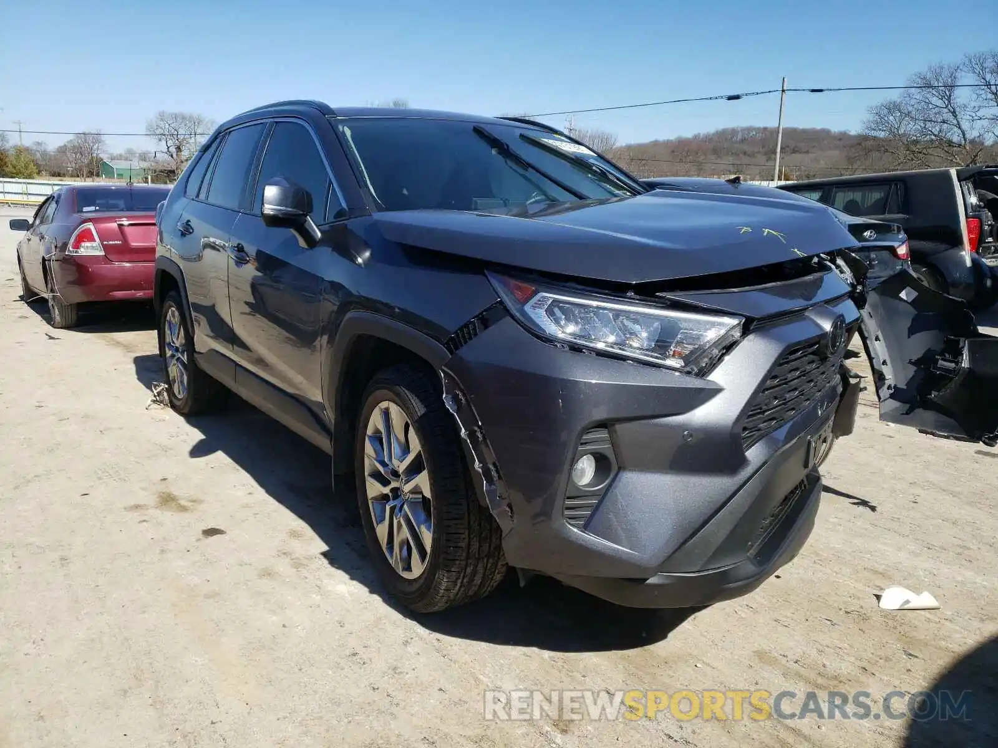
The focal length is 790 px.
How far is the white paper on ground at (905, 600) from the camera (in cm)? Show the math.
Edges: (878, 601), (938, 601)
Real span ≈ 23.1 cm
Span in pixels = 938 − 878 = 60 px
Depth = focal length × real span ÷ span in pixels = 790 × 23.1 ÷ 60 = 304.1 cm
